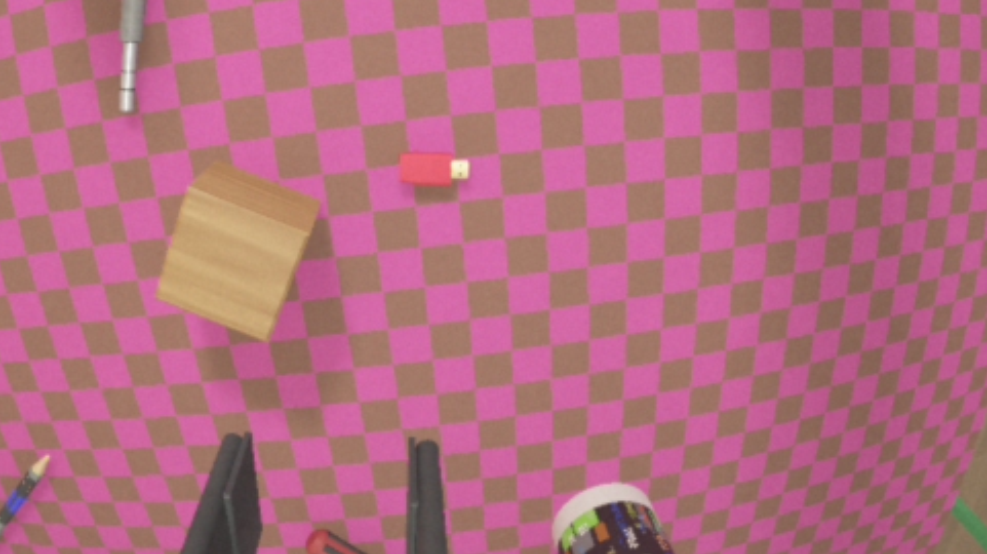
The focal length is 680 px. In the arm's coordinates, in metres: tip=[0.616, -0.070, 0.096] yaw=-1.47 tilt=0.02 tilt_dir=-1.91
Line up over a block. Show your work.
Block: pixel (237, 249)
Spot straight below the gripper: (363, 195)
Offset right in the image: about -0.045 m
Offset up in the image: about -0.008 m
Image right, in the arm's axes = (cos(yaw), sin(yaw)) = (cos(-1.47), sin(-1.47)) = (0.101, -0.995)
Image up, in the arm's axes = (-sin(yaw), cos(yaw)) = (0.995, 0.101)
Move = offset right * image right + offset up * image up = -0.045 * (0.101, -0.995) + (-0.008) * (0.995, 0.101) = (-0.013, 0.044) m
Goal = tip + move = (0.616, -0.070) + (-0.013, 0.044) = (0.603, -0.026) m
Distance to move = sqrt((-0.013)^2 + 0.044^2) = 0.046 m
Lined up before the move (within 0.02 m)? 0.046 >= 0.02, so no
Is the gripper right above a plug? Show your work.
Plug: pixel (429, 169)
Spot straight below the gripper: (363, 195)
Offset right in the image: about 0.026 m
Offset up in the image: about 0.013 m
Image right, in the arm's axes = (cos(yaw), sin(yaw)) = (cos(-1.47), sin(-1.47)) = (0.101, -0.995)
Image up, in the arm's axes = (-sin(yaw), cos(yaw)) = (0.995, 0.101)
Move = offset right * image right + offset up * image up = 0.026 * (0.101, -0.995) + 0.013 * (0.995, 0.101) = (0.016, -0.025) m
Goal = tip + move = (0.616, -0.070) + (0.016, -0.025) = (0.632, -0.095) m
Distance to move = sqrt(0.016^2 + (-0.025)^2) = 0.030 m
Lined up (within 0.02 m)? 0.030 >= 0.02, so no
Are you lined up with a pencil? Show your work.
Pencil: pixel (7, 511)
Spot straight below the gripper: (363, 195)
Offset right in the image: about -0.214 m
Offset up in the image: about -0.188 m
Image right, in the arm's axes = (cos(yaw), sin(yaw)) = (cos(-1.47), sin(-1.47)) = (0.101, -0.995)
Image up, in the arm's axes = (-sin(yaw), cos(yaw)) = (0.995, 0.101)
Move = offset right * image right + offset up * image up = -0.214 * (0.101, -0.995) + (-0.188) * (0.995, 0.101) = (-0.209, 0.194) m
Goal = tip + move = (0.616, -0.070) + (-0.209, 0.194) = (0.407, 0.124) m
Distance to move = sqrt((-0.209)^2 + 0.194^2) = 0.285 m
Lined up (within 0.02 m)? 0.285 >= 0.02, so no
